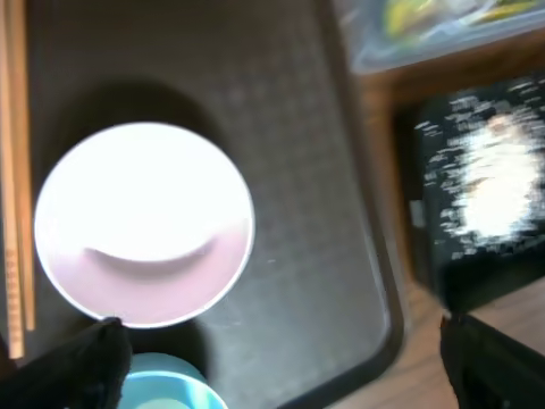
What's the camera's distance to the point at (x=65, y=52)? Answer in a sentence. From where the picture was taken, the point at (x=65, y=52) is about 0.230 m away.
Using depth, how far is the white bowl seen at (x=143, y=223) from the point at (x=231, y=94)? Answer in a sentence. As the crow flies, the white bowl seen at (x=143, y=223) to the point at (x=231, y=94) is 0.109 m.
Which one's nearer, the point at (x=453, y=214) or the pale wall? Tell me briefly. The camera can't see the pale wall from here.
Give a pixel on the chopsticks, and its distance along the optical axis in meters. (x=14, y=170), 0.228 m
